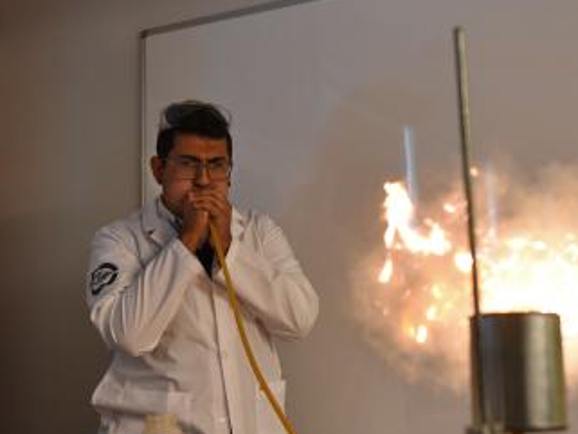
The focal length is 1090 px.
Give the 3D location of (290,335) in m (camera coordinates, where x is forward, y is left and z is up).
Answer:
(2.59, 0.00, -0.28)

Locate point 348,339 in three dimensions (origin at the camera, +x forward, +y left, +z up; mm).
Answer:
(2901, -159, -327)

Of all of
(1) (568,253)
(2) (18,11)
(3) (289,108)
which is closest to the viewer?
(1) (568,253)

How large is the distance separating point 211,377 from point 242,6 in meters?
1.25

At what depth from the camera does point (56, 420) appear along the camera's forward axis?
339cm

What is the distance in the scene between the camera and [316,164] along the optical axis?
3021 mm

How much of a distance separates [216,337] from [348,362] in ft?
1.70

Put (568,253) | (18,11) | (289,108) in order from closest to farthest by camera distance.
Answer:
(568,253)
(289,108)
(18,11)

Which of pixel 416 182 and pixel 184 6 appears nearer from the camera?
pixel 416 182

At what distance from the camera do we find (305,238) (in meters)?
3.01

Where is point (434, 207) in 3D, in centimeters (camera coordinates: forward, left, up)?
(281, -38, 2)

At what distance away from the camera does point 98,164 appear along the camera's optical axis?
3.42m

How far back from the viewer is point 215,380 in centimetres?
247

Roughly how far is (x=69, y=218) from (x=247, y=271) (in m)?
1.18

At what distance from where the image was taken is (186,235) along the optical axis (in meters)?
2.45

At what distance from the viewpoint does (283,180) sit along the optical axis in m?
3.07

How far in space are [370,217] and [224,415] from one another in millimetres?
734

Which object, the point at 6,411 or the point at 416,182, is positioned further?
the point at 6,411

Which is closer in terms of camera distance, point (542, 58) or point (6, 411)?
point (542, 58)

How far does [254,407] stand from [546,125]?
1005 mm

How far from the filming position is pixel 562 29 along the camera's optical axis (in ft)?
8.91

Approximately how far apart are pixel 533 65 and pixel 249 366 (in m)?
1.05

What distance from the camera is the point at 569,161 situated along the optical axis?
2.65 meters
